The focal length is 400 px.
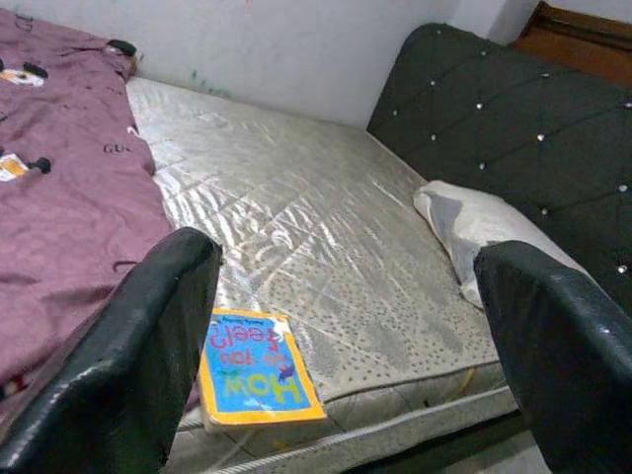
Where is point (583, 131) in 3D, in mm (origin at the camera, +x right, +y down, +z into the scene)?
(785, -287, 1157)

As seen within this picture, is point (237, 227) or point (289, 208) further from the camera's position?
point (289, 208)

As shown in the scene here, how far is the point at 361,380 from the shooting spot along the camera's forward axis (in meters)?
0.623

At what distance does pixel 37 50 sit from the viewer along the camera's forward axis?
3.659ft

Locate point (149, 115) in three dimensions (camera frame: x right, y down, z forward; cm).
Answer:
(-47.7, -33.5, 116.0)

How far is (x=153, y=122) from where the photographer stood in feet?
3.687

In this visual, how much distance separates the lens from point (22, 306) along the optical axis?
411 mm

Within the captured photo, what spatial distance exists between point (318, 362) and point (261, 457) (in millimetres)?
153

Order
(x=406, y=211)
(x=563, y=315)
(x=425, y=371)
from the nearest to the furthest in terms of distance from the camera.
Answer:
(x=563, y=315) < (x=425, y=371) < (x=406, y=211)

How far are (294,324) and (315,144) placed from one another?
0.934m

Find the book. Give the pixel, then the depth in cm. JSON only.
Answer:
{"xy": [255, 365], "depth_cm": 55.2}

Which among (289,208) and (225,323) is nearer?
(225,323)

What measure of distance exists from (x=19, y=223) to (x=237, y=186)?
481 millimetres

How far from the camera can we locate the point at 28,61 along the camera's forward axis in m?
1.051

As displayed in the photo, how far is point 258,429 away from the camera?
494 mm

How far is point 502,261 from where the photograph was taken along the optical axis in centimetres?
8.9

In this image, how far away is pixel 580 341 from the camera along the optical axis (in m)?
0.065

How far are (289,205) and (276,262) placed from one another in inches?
9.71
